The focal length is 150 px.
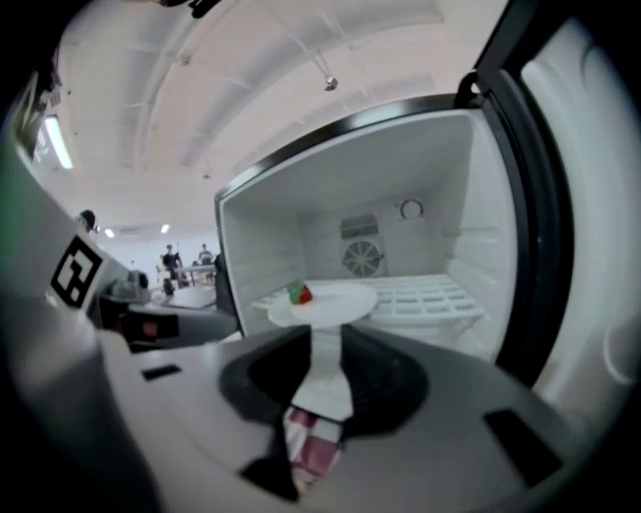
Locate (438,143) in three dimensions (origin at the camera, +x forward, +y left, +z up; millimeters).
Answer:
(117, -123, 119)

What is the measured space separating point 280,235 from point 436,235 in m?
0.35

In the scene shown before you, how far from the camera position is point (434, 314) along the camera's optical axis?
137 millimetres

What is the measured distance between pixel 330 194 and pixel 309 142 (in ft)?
0.44

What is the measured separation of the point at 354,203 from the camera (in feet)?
1.08

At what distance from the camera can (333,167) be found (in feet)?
0.57

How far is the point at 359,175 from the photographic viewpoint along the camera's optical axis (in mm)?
200

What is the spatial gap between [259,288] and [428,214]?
0.38 m

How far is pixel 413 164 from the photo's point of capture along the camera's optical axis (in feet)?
0.55

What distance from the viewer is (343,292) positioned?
0.759 feet

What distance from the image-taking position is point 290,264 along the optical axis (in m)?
0.38

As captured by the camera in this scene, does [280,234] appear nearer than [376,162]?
No

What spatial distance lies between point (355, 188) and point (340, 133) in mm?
131

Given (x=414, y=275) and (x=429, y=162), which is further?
(x=414, y=275)

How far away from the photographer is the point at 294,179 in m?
0.20

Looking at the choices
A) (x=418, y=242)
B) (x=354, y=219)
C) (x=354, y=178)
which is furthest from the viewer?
(x=354, y=219)

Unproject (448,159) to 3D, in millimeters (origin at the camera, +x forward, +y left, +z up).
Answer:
(139, -158, 119)

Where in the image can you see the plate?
(336, 298)
